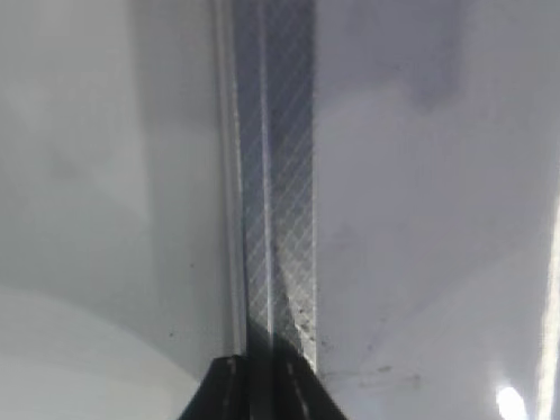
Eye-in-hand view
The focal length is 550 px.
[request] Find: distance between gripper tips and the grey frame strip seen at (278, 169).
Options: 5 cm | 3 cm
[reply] 5 cm
